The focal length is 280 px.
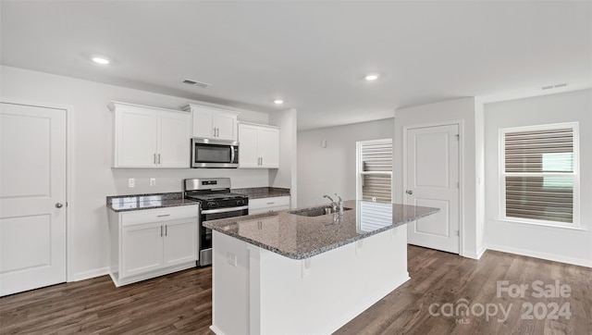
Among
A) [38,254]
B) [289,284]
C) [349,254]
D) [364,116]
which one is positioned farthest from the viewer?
[364,116]

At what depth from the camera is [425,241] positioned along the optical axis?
4.56m

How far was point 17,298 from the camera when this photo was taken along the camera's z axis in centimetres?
280

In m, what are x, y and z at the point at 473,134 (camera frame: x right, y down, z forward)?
(2.52, -0.47, 4.01)

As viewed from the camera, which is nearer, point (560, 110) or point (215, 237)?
point (215, 237)

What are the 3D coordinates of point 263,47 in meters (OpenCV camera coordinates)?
(-0.28, -1.02, 2.40)

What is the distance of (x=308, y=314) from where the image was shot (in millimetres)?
2080

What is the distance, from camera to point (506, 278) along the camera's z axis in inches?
132

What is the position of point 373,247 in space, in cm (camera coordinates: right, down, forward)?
(74, 77, 271)

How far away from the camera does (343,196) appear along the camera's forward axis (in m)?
6.62

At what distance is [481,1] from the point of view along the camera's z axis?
174cm

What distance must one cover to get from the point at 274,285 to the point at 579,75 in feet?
13.0

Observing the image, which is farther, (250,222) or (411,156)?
(411,156)

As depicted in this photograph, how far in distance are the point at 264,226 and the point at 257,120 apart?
3224mm

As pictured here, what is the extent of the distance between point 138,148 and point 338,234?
276 cm

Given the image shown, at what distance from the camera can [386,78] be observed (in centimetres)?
321

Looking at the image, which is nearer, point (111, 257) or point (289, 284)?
point (289, 284)

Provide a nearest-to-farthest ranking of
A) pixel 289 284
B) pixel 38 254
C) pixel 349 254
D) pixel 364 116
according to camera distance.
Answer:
pixel 289 284 < pixel 349 254 < pixel 38 254 < pixel 364 116

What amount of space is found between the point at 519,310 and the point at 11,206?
5.08 meters

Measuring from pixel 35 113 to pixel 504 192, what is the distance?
6310 millimetres

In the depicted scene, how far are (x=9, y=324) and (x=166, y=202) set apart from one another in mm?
1707

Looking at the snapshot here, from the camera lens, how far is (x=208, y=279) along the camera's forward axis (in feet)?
10.7

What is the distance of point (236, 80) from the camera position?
326 cm
